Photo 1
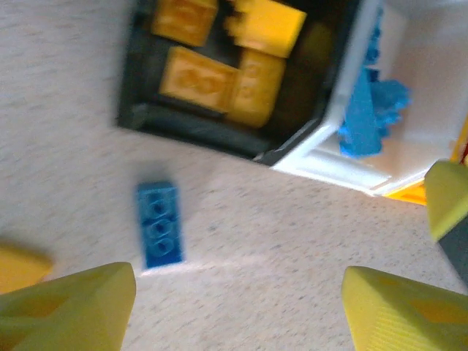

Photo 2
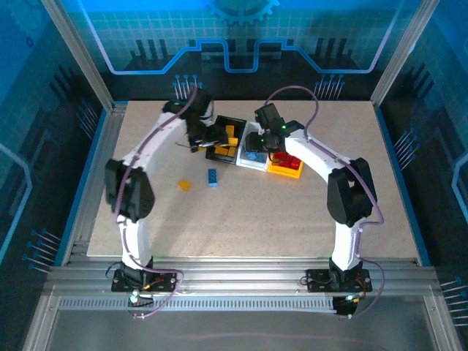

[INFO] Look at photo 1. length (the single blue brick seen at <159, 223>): 2.6 inches
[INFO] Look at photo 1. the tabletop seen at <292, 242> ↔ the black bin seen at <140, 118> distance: 7.6 inches
